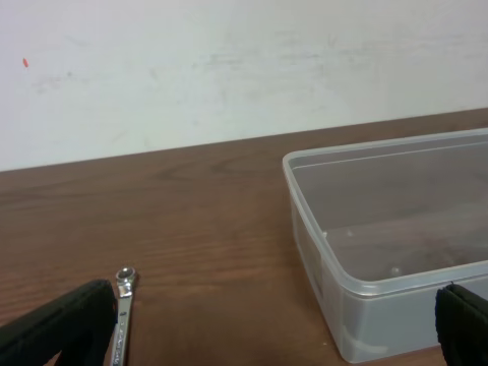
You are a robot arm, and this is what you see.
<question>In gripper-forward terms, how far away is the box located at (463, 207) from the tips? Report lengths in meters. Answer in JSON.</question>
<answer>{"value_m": 0.286}</answer>
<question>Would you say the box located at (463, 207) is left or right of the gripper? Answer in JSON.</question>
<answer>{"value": "right"}</answer>
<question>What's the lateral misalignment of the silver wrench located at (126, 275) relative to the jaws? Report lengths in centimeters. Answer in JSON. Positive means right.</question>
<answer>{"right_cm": -15.1}</answer>
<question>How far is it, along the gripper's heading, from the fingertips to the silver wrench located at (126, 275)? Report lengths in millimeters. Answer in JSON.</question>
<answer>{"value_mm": 186}</answer>
